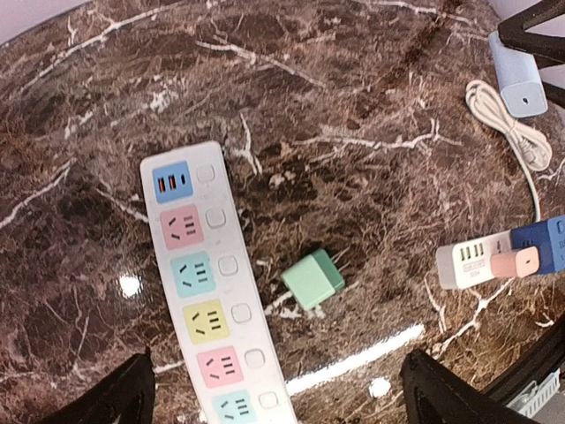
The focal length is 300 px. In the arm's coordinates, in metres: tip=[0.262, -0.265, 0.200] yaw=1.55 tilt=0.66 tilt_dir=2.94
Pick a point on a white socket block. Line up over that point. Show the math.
White socket block: pixel (521, 87)
Going straight down, the gripper lands at: (254, 320)
Offset right in the picture ≈ 0.134 m
Offset up in the picture ≈ 0.124 m
Picture right, in the arm's axes = (cos(yaw), sin(yaw)) = (cos(1.55), sin(1.55)) = (0.021, 1.000)
Picture up, in the arm's axes = (-sin(yaw), cos(yaw)) = (-1.000, 0.021)
Move = offset right × picture right + offset up × picture up = 0.134 × (0.021, 1.000) + 0.124 × (-1.000, 0.021) = (-0.121, 0.137) m
New position = tip + move = (0.262, -0.265) + (-0.121, 0.137) = (0.141, -0.128) m
Length of the move = √((-0.121)² + 0.137²) = 0.183 m
Already lined up (within 0.02 m)? 0.183 ≥ 0.02, so no
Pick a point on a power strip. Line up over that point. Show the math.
Power strip: pixel (203, 261)
Going straight down, the gripper lands at: (254, 320)
Offset right in the picture ≈ -0.043 m
Offset up in the picture ≈ 0.050 m
Picture right, in the arm's axes = (cos(yaw), sin(yaw)) = (cos(1.55), sin(1.55)) = (0.021, 1.000)
Picture up, in the arm's axes = (-sin(yaw), cos(yaw)) = (-1.000, 0.021)
Move = offset right × picture right + offset up × picture up = -0.043 × (0.021, 1.000) + 0.050 × (-1.000, 0.021) = (-0.051, -0.042) m
New position = tip + move = (0.262, -0.265) + (-0.051, -0.042) = (0.211, -0.307) m
Length of the move = √((-0.051)² + (-0.042)²) = 0.066 m
Already lined up (within 0.02 m)? 0.066 ≥ 0.02, so no
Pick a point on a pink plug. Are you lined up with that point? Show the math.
Pink plug: pixel (521, 264)
Going straight down, the gripper lands at: (254, 320)
Offset right in the picture ≈ 0.269 m
Offset up in the picture ≈ 0.032 m
Picture right, in the arm's axes = (cos(yaw), sin(yaw)) = (cos(1.55), sin(1.55)) = (0.021, 1.000)
Picture up, in the arm's axes = (-sin(yaw), cos(yaw)) = (-1.000, 0.021)
Move = offset right × picture right + offset up × picture up = 0.269 × (0.021, 1.000) + 0.032 × (-1.000, 0.021) = (-0.026, 0.270) m
New position = tip + move = (0.262, -0.265) + (-0.026, 0.270) = (0.236, 0.005) m
Length of the move = √((-0.026)² + 0.270²) = 0.271 m
Lined up (within 0.02 m)? 0.271 ≥ 0.02, so no
